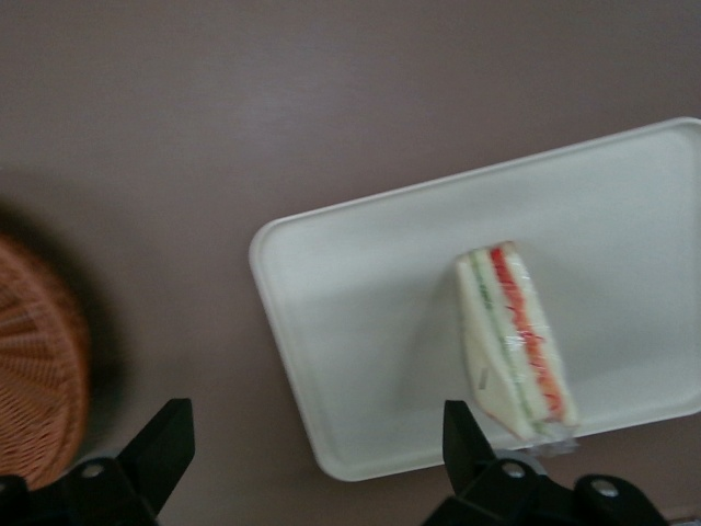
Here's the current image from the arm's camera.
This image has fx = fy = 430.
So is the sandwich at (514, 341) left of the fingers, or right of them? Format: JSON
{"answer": "right"}

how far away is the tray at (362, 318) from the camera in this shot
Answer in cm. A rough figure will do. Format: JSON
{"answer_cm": 37}

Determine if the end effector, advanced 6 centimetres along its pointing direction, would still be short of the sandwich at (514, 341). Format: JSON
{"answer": true}

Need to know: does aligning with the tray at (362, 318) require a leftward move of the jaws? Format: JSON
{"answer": false}

